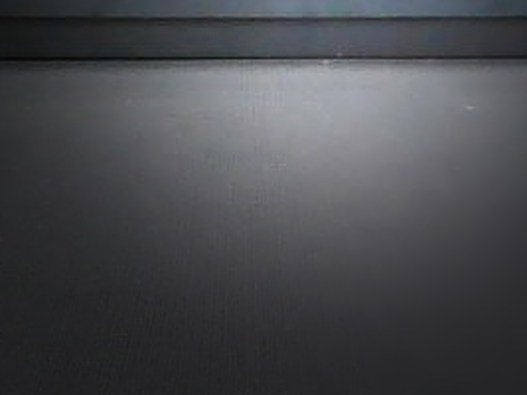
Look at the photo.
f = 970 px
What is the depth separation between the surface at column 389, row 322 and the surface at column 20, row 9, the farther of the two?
roughly 45.8 cm

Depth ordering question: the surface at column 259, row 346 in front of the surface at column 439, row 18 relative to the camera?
yes

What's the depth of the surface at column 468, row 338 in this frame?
roughly 45.4 cm

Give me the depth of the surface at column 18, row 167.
roughly 68.3 cm

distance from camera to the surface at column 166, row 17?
roughly 93.6 cm

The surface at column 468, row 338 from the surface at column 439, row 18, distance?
roughly 54.8 cm

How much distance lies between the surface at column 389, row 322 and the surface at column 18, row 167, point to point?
roughly 32.3 cm

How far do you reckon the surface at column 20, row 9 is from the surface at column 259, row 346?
roughly 58.0 cm

